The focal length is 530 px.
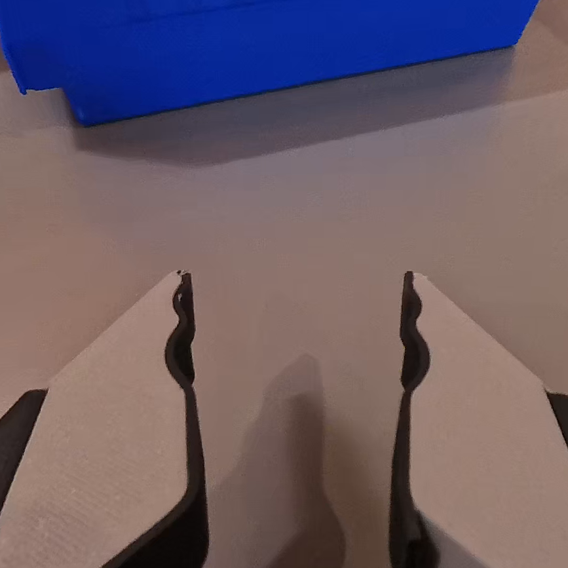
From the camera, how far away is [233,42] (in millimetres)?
269

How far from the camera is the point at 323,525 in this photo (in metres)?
0.164

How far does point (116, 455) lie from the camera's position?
7.8 centimetres

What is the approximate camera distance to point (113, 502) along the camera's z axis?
0.230ft

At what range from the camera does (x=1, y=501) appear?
0.071 metres

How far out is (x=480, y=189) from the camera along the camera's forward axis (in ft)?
0.853

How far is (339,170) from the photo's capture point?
26.7 cm

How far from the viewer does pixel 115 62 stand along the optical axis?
25.7 centimetres
